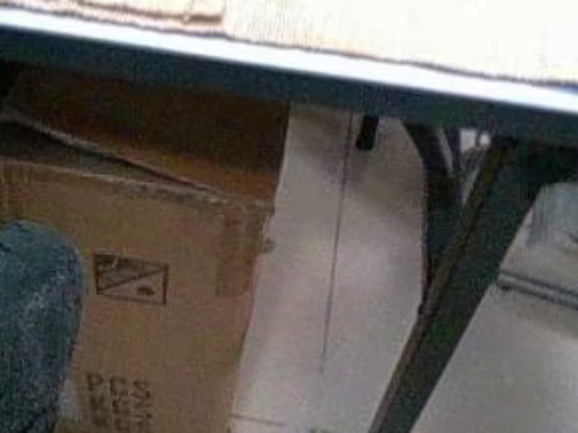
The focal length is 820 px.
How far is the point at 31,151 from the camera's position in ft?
1.52

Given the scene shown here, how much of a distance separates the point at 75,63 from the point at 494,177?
187 millimetres

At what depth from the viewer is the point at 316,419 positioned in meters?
0.89

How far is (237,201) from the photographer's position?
47.0 cm

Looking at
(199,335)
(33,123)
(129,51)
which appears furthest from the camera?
(199,335)

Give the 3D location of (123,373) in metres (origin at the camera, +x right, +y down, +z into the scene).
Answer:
(-0.132, 0.125, 0.653)

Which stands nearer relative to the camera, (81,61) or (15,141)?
(81,61)

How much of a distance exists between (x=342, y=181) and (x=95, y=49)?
83.5cm

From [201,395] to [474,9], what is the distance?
1.531 ft

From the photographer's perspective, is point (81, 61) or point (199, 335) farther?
point (199, 335)

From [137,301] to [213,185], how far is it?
13.5 cm

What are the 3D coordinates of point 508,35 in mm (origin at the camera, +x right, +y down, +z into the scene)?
(77, -63, 283)

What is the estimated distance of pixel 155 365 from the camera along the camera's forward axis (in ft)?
2.09

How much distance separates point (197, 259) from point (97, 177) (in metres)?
0.09

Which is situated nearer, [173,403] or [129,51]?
[129,51]

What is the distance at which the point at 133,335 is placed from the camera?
600 mm

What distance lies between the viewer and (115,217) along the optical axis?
48.8 centimetres

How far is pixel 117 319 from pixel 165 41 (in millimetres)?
357

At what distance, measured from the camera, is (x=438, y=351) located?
0.48m

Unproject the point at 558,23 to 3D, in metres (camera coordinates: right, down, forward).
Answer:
(0.097, -0.070, 0.291)

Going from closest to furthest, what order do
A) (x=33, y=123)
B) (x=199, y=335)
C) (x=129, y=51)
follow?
1. (x=129, y=51)
2. (x=33, y=123)
3. (x=199, y=335)

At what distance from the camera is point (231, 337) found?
0.59 m

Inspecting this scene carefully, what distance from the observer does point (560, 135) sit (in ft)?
0.89
